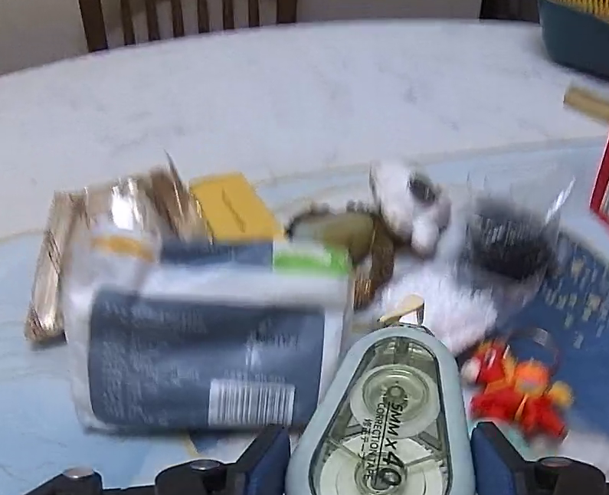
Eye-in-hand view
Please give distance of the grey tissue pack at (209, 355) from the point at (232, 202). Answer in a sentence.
The actual distance between the grey tissue pack at (209, 355) and the point at (232, 202) is close to 4.0 in.
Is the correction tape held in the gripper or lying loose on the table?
Held in the gripper
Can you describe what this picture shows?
A gripper holds a pale correction tape dispenser above a table scattered with small items, including a blue and white packet, a white fluffy toy and a red figure keyring.
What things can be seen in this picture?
Correction tape, a blue and white packet with a barcode, a red figure keyring, a white fluffy toy, a yellow item, a clear bag with something dark inside, a table and a chair
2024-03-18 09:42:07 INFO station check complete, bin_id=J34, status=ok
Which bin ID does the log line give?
J34
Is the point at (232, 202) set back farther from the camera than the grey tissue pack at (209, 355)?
Yes
